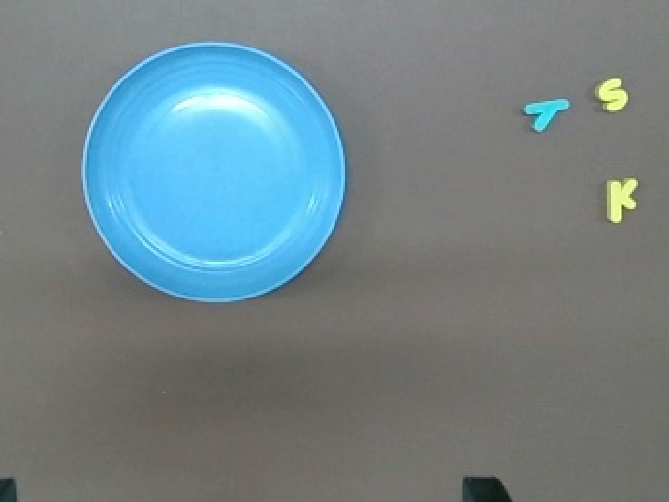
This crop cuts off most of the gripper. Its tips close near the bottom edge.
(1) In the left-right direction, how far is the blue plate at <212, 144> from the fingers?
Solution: Left: 5.0 cm.
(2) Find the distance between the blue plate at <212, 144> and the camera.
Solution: 58.0 cm.
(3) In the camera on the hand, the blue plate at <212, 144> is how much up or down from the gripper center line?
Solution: Up: 7.6 cm.
